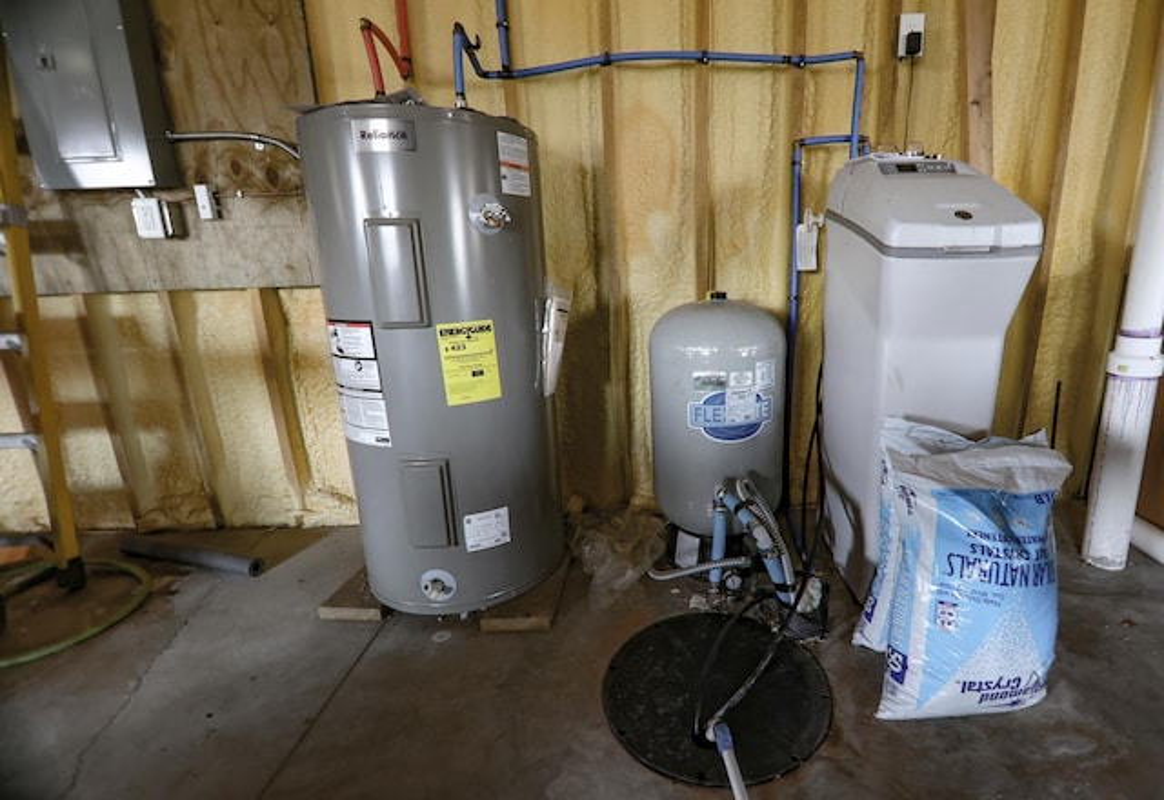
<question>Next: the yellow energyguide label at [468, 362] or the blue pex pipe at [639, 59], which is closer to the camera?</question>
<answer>yellow energyguide label</answer>
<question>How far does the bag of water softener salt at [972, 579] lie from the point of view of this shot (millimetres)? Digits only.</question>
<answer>1310</answer>
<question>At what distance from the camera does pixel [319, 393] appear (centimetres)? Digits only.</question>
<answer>224.9</answer>
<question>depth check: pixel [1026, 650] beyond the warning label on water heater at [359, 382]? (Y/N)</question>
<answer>N.</answer>
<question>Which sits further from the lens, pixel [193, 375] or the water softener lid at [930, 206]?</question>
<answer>pixel [193, 375]</answer>
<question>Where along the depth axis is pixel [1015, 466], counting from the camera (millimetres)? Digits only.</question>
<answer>1361</answer>
